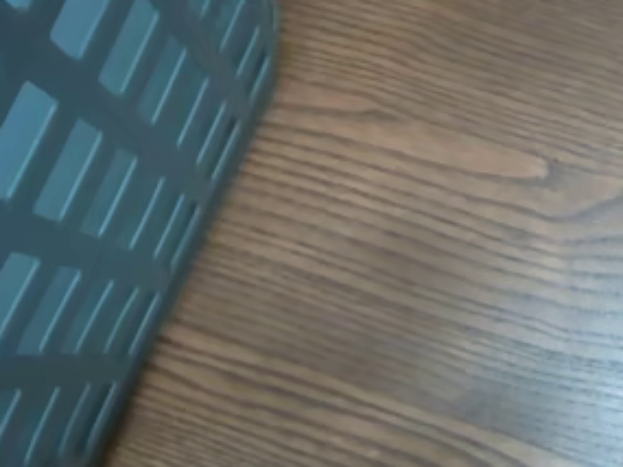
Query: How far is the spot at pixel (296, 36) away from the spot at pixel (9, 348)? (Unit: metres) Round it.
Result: 0.20 m
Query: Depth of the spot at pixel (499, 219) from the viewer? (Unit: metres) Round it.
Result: 0.31 m
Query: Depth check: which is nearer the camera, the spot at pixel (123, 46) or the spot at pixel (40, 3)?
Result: the spot at pixel (40, 3)
